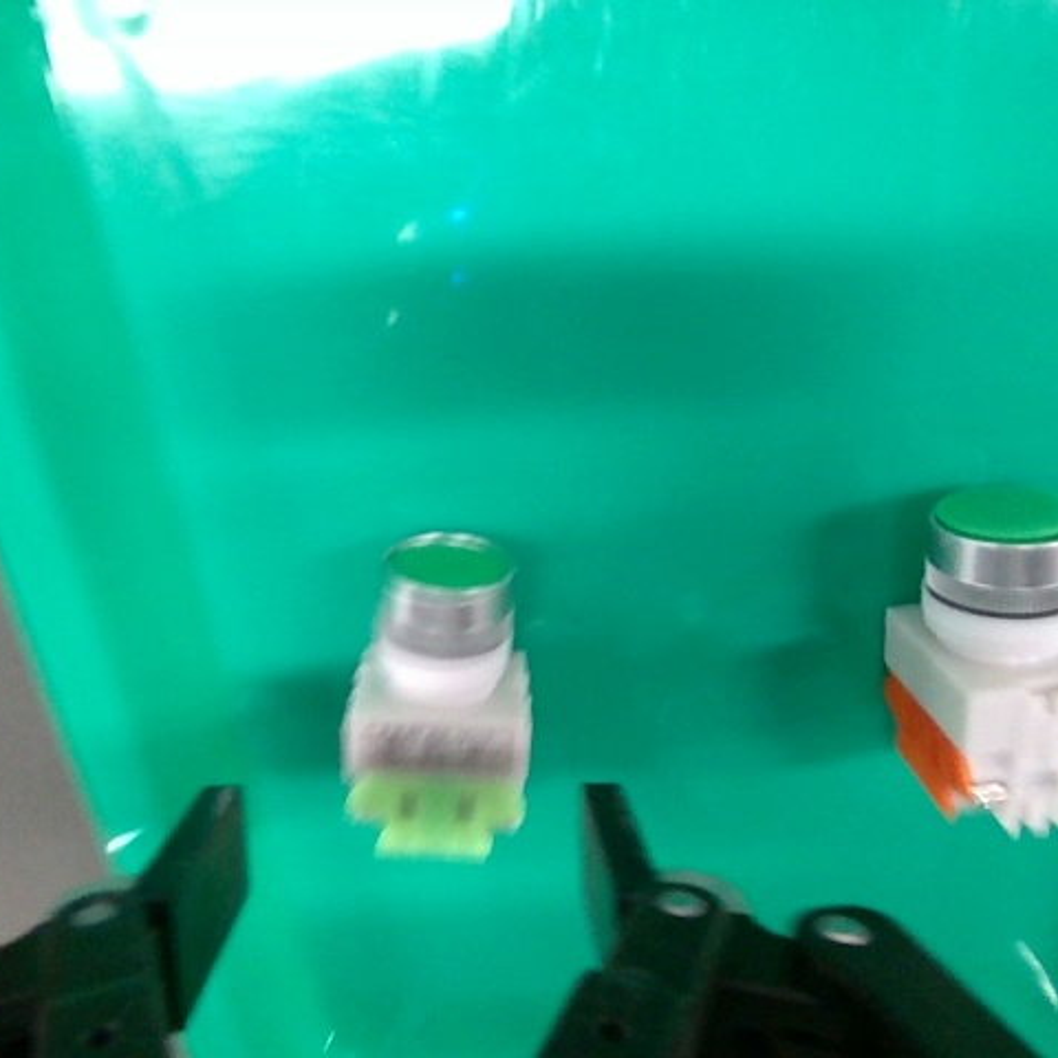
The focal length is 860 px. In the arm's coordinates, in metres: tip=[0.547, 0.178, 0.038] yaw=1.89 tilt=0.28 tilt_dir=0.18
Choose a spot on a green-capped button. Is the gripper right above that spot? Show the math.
Green-capped button: at (439, 697)
Spot straight below the gripper: (419, 819)
Offset right in the image ≈ 0.005 m
Offset up in the image ≈ 0.024 m
Image right, in the arm's axes = (cos(yaw), sin(yaw)) = (cos(1.89), sin(1.89)) = (-0.314, 0.949)
Image up, in the arm's axes = (-sin(yaw), cos(yaw)) = (-0.949, -0.314)
Move = offset right × image right + offset up × image up = 0.005 × (-0.314, 0.949) + 0.024 × (-0.949, -0.314) = (-0.024, -0.003) m
Goal = tip + move = (0.547, 0.178) + (-0.024, -0.003) = (0.523, 0.175) m
Distance to move = √((-0.024)² + (-0.003)²) = 0.024 m
Lined up (within 0.02 m)? 0.024 ≥ 0.02, so no
